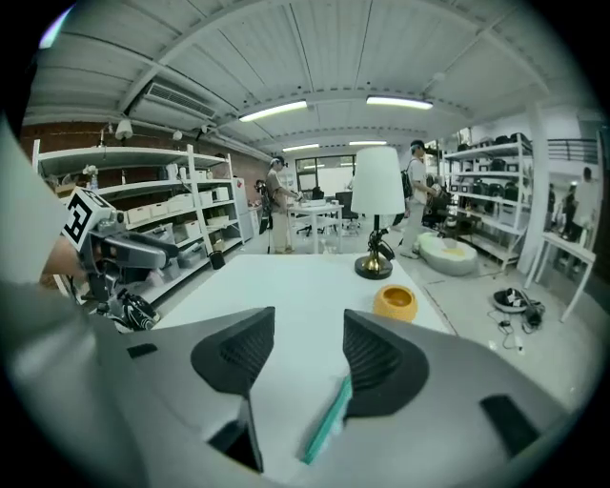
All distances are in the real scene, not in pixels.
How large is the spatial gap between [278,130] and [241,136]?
3.449 ft

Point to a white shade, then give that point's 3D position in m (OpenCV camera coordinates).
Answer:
(376,206), at (0.176, -0.087, 0.336)

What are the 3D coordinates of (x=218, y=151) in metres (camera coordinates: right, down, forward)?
(-2.106, -2.149, 2.787)

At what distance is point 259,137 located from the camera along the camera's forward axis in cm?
356.1

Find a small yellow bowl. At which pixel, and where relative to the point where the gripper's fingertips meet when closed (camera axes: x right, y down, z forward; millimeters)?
(395, 301), offset (212, 89, 183)

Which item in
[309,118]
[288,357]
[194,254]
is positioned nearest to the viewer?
[288,357]

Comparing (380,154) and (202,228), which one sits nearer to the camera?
(380,154)

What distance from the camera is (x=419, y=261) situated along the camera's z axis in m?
1.74

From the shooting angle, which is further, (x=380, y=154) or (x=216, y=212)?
(x=216, y=212)

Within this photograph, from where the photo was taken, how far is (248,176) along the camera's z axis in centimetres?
403.8

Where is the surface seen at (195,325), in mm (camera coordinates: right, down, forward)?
(-64, 49, 64)

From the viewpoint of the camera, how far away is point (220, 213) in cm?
261.0

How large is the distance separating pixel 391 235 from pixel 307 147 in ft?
11.90

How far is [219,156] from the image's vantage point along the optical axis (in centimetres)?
230.2

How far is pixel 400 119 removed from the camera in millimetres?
2487

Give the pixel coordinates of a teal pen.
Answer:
(328,423)

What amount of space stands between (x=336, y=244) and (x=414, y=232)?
1.34m

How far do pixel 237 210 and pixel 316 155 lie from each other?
3370mm

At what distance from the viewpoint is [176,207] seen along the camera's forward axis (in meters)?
1.48

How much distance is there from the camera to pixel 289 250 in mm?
2455
